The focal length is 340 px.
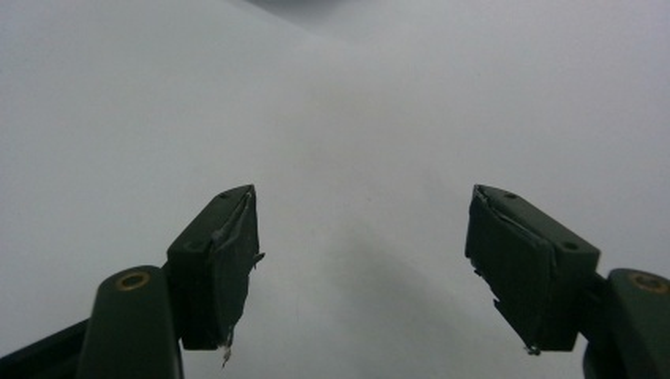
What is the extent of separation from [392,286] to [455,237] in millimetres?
37

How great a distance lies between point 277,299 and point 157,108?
0.118 meters

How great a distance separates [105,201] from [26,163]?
0.045 meters

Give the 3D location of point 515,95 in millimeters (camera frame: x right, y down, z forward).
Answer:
(104, -54, 195)

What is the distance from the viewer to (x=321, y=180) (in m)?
0.163

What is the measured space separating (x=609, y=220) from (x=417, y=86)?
0.115 metres

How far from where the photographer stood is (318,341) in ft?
0.431

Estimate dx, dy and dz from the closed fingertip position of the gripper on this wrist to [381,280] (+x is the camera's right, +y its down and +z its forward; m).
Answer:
(0.011, 0.032, 0.031)

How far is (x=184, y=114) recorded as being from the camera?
6.97 inches

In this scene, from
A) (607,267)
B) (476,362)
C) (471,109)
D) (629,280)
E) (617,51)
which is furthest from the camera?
(617,51)

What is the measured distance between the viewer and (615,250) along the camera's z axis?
0.155 meters

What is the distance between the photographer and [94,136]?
0.168 m

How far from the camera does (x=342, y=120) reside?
0.592 ft

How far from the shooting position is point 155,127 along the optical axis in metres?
0.172

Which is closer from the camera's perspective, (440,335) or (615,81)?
(440,335)

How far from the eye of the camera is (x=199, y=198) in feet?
0.512

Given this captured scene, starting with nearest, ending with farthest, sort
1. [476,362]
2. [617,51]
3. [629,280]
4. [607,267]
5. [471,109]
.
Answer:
[629,280]
[476,362]
[607,267]
[471,109]
[617,51]

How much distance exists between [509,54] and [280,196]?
16.8 centimetres

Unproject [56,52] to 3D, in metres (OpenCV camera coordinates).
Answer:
(-0.157, -0.077, 0.192)

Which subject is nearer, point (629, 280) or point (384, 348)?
point (629, 280)

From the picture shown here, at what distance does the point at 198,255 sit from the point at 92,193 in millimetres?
121

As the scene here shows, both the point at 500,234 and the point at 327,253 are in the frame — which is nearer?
the point at 500,234

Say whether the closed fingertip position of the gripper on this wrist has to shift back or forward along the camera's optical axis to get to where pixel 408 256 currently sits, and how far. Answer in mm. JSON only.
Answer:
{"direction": "forward", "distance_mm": 36}

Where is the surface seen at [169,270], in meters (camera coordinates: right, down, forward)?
(-0.033, 0.016, 0.068)

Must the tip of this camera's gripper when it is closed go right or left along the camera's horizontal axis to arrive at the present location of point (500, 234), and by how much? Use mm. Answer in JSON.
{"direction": "right", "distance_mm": 31}

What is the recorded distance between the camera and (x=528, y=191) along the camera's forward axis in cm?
16.6

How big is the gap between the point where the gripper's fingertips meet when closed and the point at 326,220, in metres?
0.045
